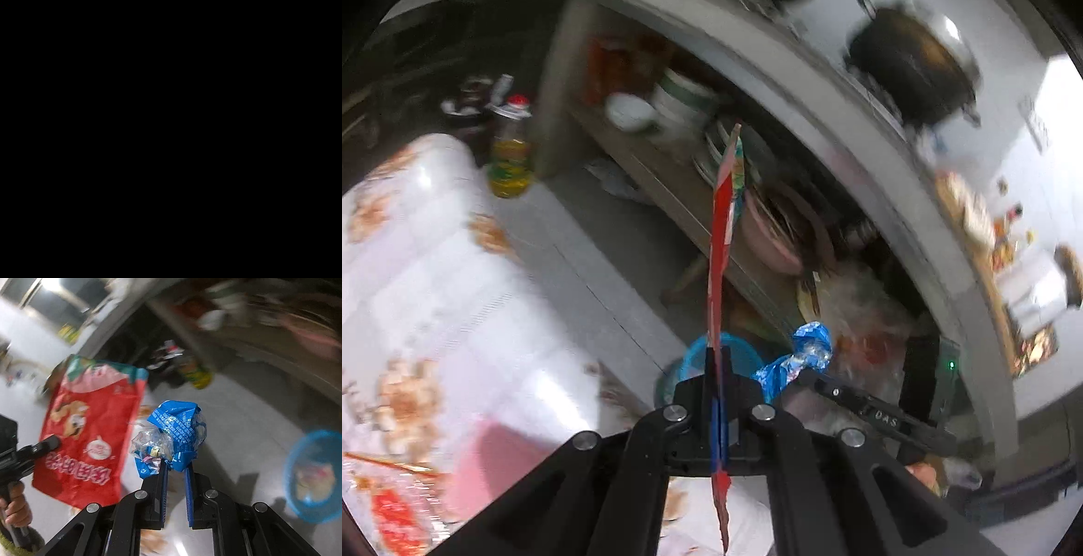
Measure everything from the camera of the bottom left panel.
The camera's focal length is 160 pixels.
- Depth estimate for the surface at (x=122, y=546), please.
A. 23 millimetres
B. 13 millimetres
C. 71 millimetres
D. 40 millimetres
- D
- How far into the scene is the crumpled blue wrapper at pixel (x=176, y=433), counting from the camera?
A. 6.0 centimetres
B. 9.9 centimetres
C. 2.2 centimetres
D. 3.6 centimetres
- B
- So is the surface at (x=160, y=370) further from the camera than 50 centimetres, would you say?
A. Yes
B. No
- A
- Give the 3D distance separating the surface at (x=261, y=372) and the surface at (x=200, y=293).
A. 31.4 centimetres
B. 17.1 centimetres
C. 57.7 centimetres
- C
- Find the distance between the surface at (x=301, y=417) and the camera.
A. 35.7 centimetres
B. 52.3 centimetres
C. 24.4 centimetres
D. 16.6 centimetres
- B
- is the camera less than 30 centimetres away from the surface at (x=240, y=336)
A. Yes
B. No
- B
